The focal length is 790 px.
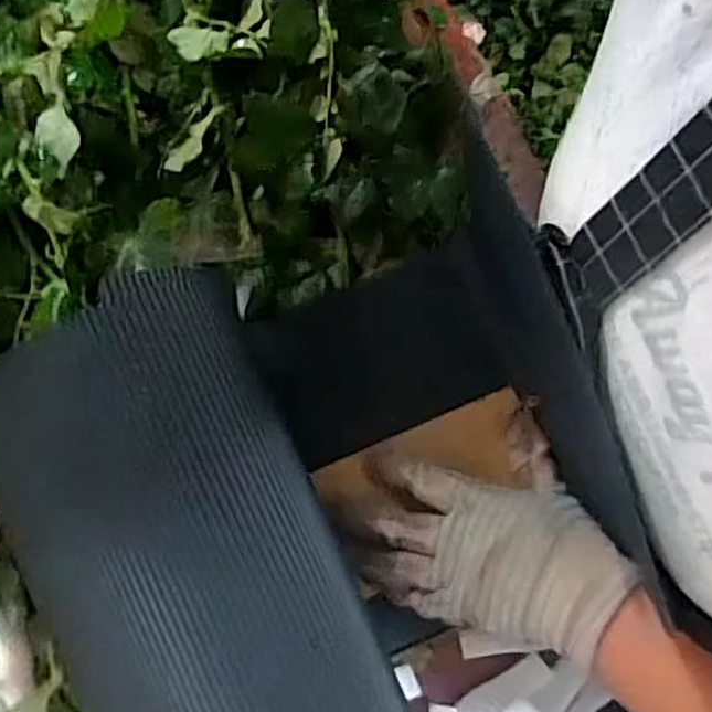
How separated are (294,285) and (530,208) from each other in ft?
0.586

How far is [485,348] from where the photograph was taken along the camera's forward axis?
0.487m

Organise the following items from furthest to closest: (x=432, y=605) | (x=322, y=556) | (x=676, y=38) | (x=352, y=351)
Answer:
(x=352, y=351) > (x=432, y=605) > (x=322, y=556) > (x=676, y=38)

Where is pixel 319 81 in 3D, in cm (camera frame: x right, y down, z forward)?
(-2.3, -17.7, 50.7)

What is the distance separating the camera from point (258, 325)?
48.5cm

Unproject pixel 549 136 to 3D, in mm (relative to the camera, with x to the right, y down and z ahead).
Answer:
(329, -373, 1324)

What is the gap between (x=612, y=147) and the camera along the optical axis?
274mm

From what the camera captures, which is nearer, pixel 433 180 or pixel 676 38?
pixel 676 38

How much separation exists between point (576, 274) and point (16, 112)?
35.0 cm

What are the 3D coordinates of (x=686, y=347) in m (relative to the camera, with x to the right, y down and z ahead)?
(0.112, -0.003, 0.264)

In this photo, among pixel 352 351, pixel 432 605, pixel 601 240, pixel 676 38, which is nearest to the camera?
pixel 676 38

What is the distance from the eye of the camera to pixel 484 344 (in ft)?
1.600

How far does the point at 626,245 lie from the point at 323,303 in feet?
0.810

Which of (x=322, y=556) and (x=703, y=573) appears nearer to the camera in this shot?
(x=703, y=573)

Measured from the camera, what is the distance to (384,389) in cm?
48.8

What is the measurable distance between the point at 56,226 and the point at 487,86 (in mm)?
324

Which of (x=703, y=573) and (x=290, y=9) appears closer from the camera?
(x=703, y=573)

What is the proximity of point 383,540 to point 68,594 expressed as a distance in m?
0.162

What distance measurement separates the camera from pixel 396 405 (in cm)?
48.4

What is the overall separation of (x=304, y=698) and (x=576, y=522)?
0.576ft

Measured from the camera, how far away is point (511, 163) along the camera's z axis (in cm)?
56.7

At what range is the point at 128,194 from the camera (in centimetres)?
50.6

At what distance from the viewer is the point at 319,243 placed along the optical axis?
1.659 ft
